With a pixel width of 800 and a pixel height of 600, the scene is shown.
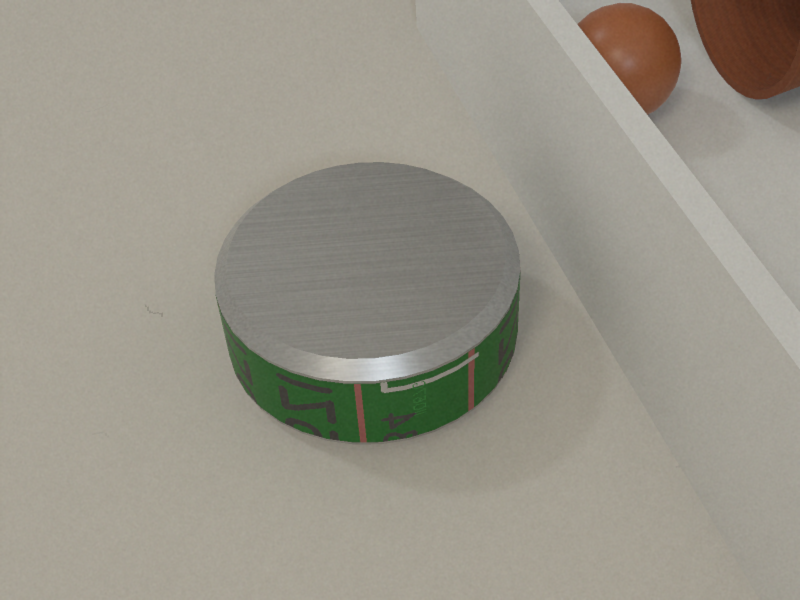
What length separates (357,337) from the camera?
29.9 centimetres

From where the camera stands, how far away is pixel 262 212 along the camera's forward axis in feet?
1.09

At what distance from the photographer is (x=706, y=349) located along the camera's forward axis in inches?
10.84

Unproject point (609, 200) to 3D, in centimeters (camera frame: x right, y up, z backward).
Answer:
(5.6, 2.6, -31.0)

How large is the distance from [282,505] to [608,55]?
181mm

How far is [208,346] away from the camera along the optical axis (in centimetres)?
34.6

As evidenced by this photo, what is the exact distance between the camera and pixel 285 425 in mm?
320

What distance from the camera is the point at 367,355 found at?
295 millimetres

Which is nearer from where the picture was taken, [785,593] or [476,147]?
[785,593]

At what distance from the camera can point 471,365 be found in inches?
12.04

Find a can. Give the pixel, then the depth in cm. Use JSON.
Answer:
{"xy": [369, 302], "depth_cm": 30.8}

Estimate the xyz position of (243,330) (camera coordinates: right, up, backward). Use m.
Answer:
(-0.041, -0.008, -0.306)

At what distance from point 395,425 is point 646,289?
2.94 inches

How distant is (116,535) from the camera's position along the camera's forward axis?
303 mm

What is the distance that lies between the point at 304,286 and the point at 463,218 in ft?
0.17

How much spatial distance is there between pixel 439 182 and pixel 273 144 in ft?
0.30

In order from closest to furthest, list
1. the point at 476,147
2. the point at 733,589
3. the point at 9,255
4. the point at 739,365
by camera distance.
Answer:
the point at 739,365 → the point at 733,589 → the point at 9,255 → the point at 476,147

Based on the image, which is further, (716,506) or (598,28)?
(598,28)
